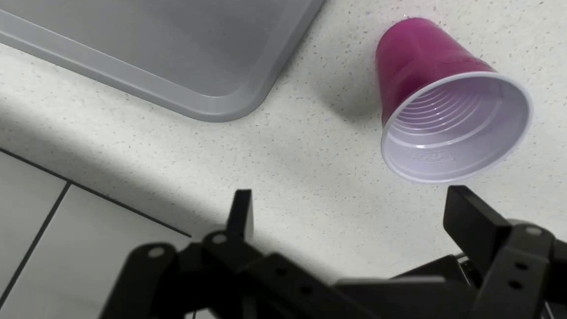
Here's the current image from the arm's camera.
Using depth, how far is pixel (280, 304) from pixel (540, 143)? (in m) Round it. 0.42 meters
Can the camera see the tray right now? Yep
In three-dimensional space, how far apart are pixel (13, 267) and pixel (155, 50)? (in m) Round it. 0.26 meters
